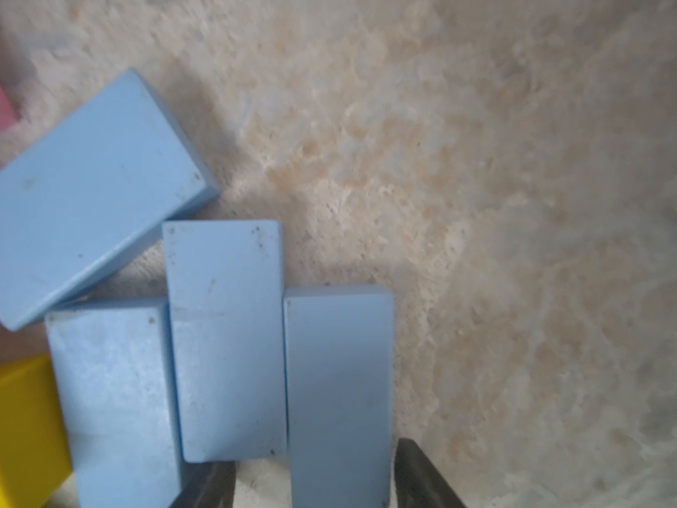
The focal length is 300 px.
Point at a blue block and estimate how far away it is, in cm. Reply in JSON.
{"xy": [329, 454], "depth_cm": 8.2}
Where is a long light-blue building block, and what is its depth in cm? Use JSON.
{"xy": [224, 256], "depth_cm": 7.4}
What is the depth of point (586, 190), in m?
0.095
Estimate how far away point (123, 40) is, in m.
0.082
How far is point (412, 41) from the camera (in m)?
0.086
